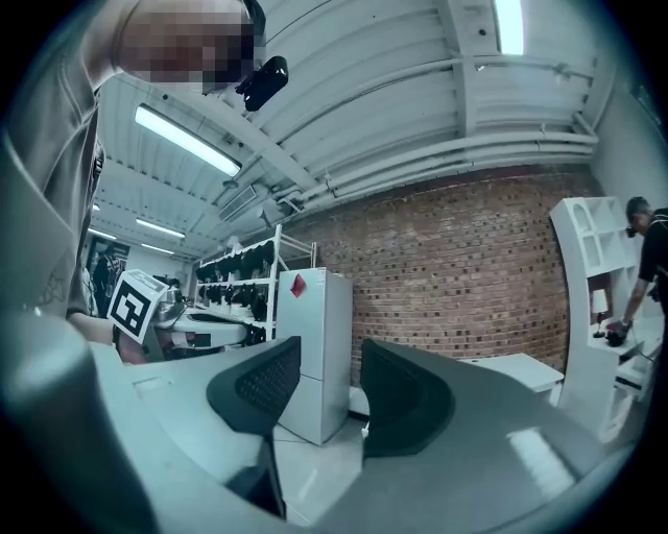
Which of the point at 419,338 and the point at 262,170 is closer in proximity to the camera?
the point at 419,338

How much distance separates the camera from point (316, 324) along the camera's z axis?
111.1cm

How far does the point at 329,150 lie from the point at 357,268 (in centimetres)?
140.6

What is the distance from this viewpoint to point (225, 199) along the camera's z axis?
96.91 inches

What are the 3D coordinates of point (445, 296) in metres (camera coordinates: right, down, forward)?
(0.981, 0.285, 1.182)

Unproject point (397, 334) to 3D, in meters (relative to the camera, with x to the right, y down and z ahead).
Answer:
(0.604, 0.653, 1.330)

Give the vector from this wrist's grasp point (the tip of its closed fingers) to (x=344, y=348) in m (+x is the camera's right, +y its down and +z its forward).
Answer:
(0.126, 0.726, 1.232)

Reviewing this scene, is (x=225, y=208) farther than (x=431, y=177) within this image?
Yes

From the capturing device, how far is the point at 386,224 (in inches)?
64.05

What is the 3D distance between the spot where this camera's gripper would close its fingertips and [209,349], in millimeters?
209

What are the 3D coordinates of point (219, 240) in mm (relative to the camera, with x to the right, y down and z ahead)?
(-3292, -692, 4036)

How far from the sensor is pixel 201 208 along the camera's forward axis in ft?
8.474

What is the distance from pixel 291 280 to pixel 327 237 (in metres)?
0.906

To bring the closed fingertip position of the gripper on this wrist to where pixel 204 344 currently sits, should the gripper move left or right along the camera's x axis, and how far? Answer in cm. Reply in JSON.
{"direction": "left", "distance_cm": 16.9}

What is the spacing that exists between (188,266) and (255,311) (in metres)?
5.698

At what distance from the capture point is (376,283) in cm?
155.6

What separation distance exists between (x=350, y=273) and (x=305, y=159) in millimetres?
1510

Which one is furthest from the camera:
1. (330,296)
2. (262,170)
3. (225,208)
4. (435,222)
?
(225,208)

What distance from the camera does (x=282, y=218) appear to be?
7.862 feet

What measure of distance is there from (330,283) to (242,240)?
9.520ft

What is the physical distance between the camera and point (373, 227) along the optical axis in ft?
5.600

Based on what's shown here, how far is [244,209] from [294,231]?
916mm

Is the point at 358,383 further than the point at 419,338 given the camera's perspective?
Yes

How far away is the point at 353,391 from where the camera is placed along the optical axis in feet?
4.472

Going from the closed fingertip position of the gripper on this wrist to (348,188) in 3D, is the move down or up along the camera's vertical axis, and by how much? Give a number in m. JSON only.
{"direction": "up", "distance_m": 0.913}

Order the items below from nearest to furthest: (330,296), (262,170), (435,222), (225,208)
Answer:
(330,296) → (435,222) → (262,170) → (225,208)

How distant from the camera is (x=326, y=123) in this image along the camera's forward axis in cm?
126.8
